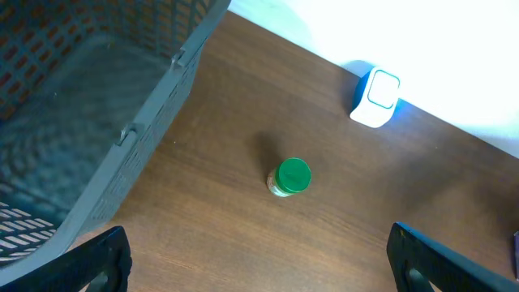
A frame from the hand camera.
Query: Please find the distance between the jar at pixel x=289, y=178 and the gripper's fingertips.
Result: ~40.0 cm
